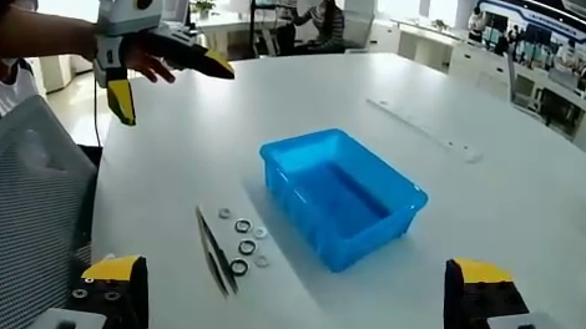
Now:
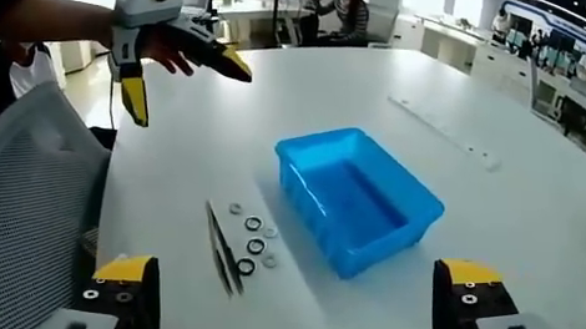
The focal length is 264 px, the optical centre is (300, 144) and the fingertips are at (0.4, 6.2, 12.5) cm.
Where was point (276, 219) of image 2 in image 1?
[265, 221]
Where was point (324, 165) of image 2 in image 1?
[309, 167]
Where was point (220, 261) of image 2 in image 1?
[213, 263]
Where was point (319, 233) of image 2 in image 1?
[308, 231]
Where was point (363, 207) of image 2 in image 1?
[349, 204]
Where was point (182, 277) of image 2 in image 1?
[176, 281]
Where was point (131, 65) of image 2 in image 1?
[116, 69]
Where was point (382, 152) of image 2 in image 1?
[364, 151]
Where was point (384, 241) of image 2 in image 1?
[370, 232]
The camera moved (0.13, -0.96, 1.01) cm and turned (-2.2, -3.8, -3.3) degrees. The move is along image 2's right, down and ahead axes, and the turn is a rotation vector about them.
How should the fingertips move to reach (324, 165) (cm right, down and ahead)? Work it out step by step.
Same point in image 1: (309, 167)
Lens distortion: small
With the camera's turn undone = (309, 167) rotated by (2.2, 3.8, 3.3) degrees = (325, 158)
Shift in y = 158 - 165 = -7 px, too small to triangulate
Estimated depth ≈ 34.9 cm
Right of the camera = (x - centre x) · depth / focal length = (324 - 300) · 34.9 / 264 = 3.2 cm
Down from the camera = (y - centre y) · depth / focal length = (165 - 144) · 34.9 / 264 = 2.8 cm
From the fingertips = (right, down, depth) - fingertips = (3.2, 2.8, 34.9) - (0.4, 6.2, 12.5) = (2.8, -3.4, 22.4) cm
If I closed now, would that point be between the fingertips? no
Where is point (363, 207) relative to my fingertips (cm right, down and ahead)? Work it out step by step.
Same point in image 1: (349, 204)
Lens distortion: small
With the camera's turn undone = (349, 204) rotated by (2.2, 3.8, 3.3) degrees = (364, 197)
Shift in y = 197 - 207 = -10 px
Pixels from centre = 197 - 144 = 53 px
Depth = (focal length · move down - pixels from centre · move ahead) / shift = (264 · (-0.96) - 53 · 1.01) / (-10) = (-253.44 - 53.53) / (-10) = -306.97 / (-10) = 30.7 cm
Right of the camera ≈ 7.7 cm
Down from the camera ≈ 7.6 cm
From the fingertips = (right, down, depth) - fingertips = (7.7, 7.6, 30.7) - (0.4, 6.2, 12.5) = (7.3, 1.4, 18.2) cm
If I closed now, would that point be between the fingertips? no
